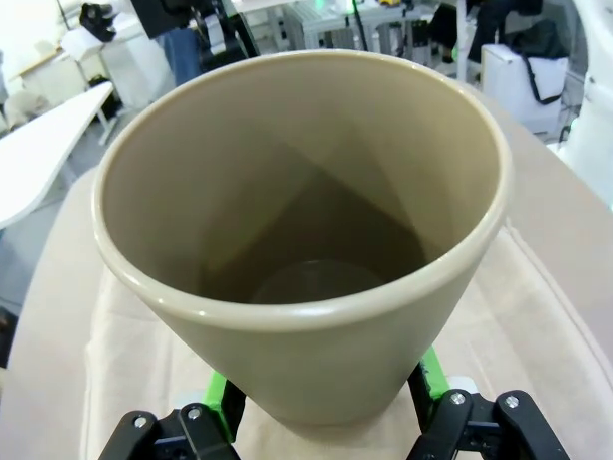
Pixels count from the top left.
[request] Pick the farther one: the point at (x=606, y=178) or the brown tumbler at (x=303, y=219).
[reply] point at (x=606, y=178)
[request] Pick the farther one: the point at (x=205, y=147) or the point at (x=115, y=127).
[reply] point at (x=115, y=127)
[request] Pick the farther one: the point at (x=422, y=335) or the point at (x=567, y=407).
[reply] point at (x=567, y=407)
[request] Pick the farther one: the point at (x=537, y=242) or the point at (x=294, y=308).
[reply] point at (x=537, y=242)
